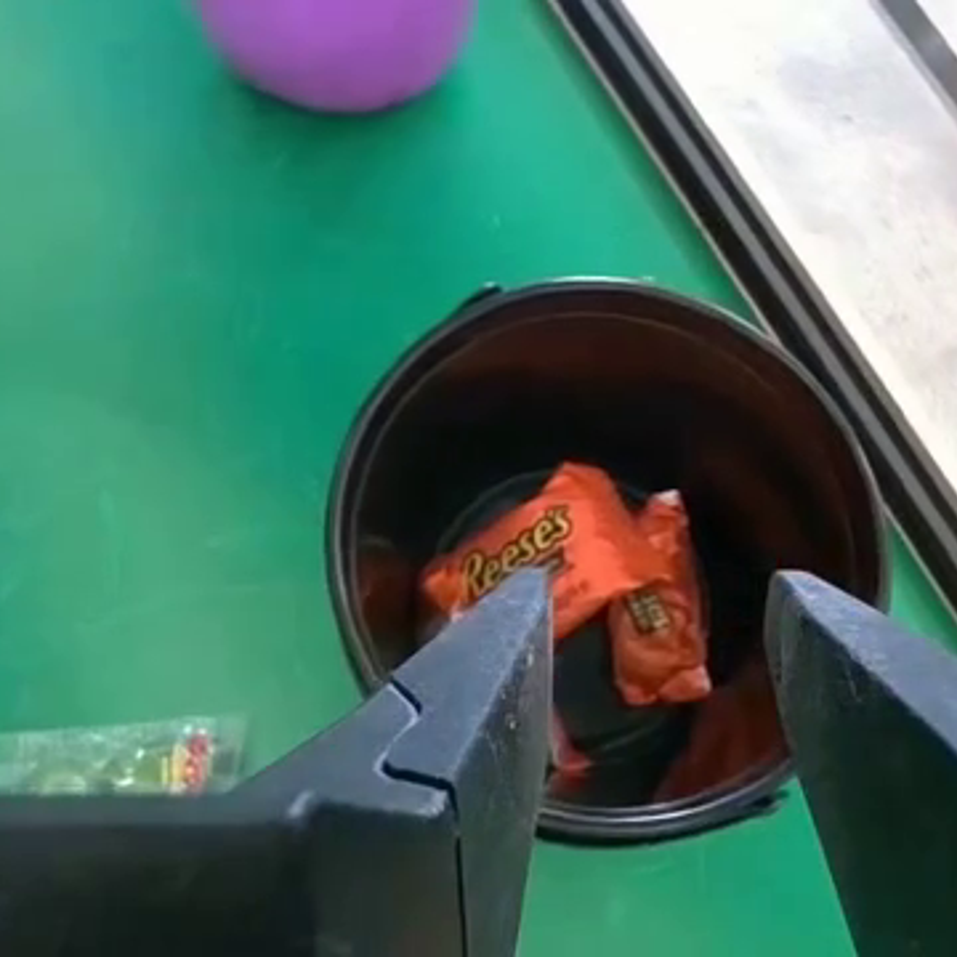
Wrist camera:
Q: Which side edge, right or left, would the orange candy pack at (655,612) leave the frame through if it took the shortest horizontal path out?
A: right
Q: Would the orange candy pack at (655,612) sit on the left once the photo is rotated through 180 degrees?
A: yes
